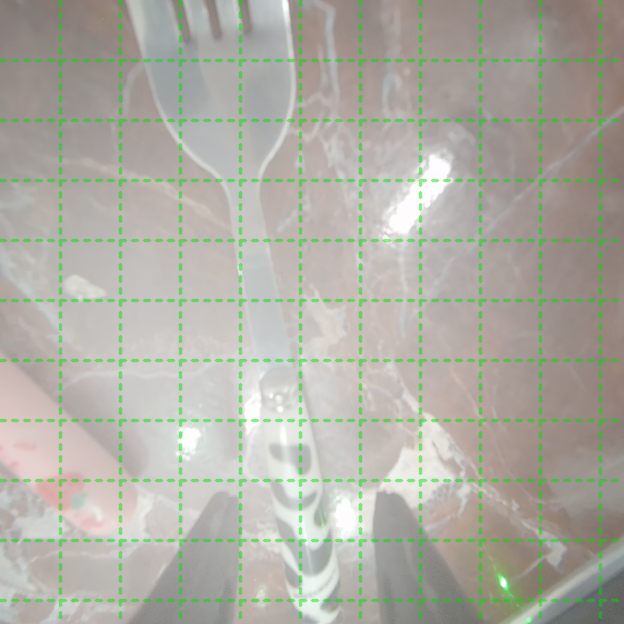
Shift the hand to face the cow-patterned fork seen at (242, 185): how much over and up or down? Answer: left by 1.3 cm, up by 7.0 cm
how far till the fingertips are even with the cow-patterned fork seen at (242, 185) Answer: ~1.2 cm
